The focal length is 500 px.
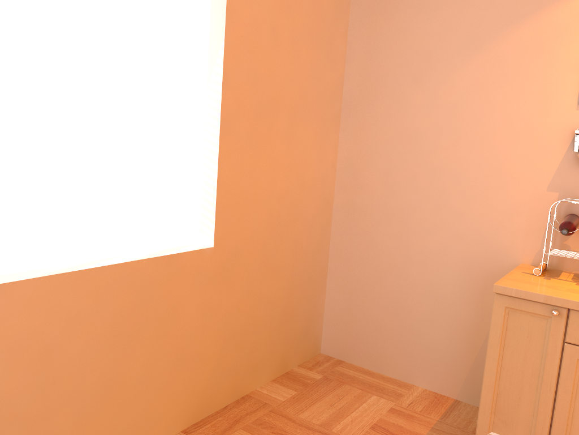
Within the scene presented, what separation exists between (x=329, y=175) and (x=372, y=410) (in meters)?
1.45

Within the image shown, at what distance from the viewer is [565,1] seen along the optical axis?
2.51 metres

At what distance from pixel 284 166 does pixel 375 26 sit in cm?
108

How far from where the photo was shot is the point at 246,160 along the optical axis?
257 centimetres

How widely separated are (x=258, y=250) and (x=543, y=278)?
1.43 metres

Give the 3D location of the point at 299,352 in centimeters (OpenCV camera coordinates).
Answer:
(7, 88, 328)

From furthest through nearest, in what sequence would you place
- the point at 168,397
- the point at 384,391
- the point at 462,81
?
the point at 384,391 > the point at 462,81 > the point at 168,397

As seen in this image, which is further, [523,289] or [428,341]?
[428,341]

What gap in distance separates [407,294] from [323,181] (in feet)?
2.89

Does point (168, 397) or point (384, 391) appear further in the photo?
point (384, 391)

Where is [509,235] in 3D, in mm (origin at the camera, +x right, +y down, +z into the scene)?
(1205, 97, 2743)

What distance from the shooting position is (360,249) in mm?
3277

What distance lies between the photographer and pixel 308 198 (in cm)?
310

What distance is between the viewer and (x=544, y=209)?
2.64 m

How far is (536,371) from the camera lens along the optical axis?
2168mm

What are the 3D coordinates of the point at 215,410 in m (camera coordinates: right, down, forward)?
(-0.39, 1.02, 2.65)

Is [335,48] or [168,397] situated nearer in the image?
[168,397]

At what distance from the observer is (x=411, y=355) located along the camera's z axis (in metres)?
3.13

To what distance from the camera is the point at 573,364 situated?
81.6 inches

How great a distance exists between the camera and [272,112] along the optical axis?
106 inches

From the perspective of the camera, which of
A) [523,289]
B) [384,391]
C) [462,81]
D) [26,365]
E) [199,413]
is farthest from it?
[384,391]

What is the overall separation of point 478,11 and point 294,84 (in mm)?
1081

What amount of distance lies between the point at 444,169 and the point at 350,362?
1.43m
